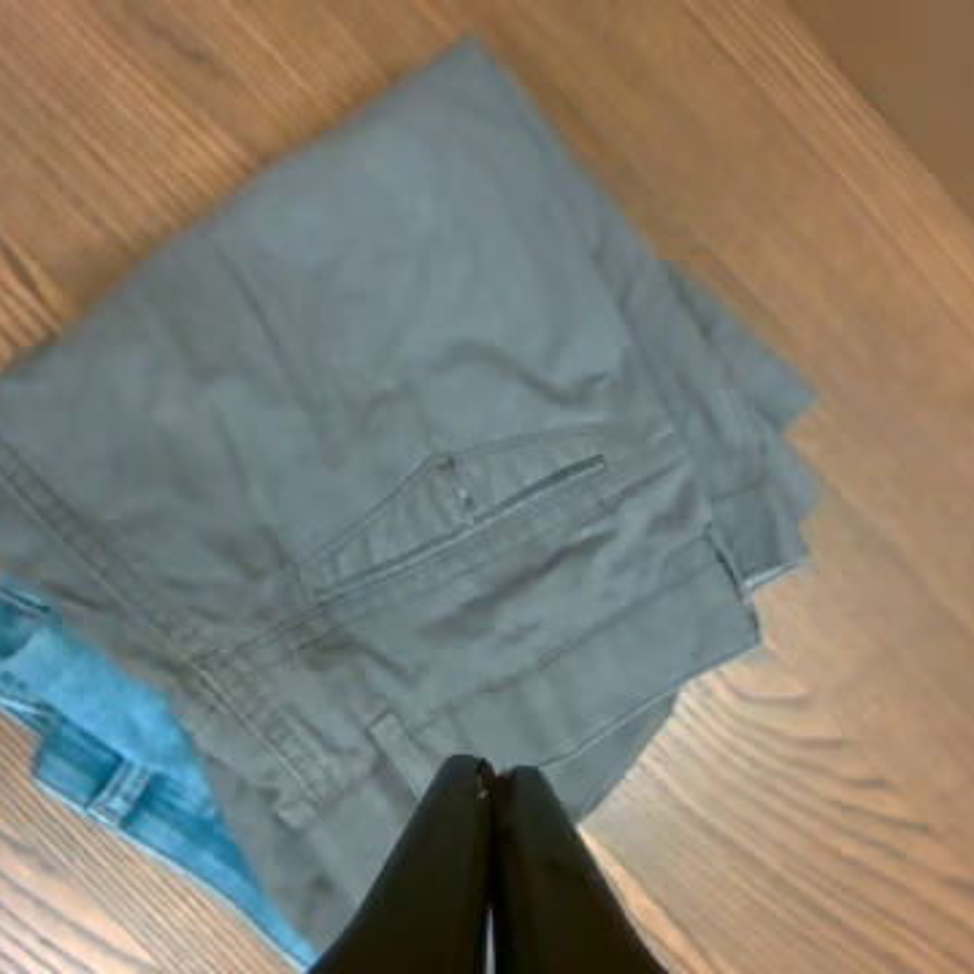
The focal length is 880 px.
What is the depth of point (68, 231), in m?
0.374
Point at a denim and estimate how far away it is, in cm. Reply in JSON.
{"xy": [112, 761], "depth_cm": 32.8}
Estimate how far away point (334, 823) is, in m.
0.307
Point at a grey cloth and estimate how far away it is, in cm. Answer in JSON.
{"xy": [390, 477], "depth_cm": 32.1}
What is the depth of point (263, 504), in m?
0.309
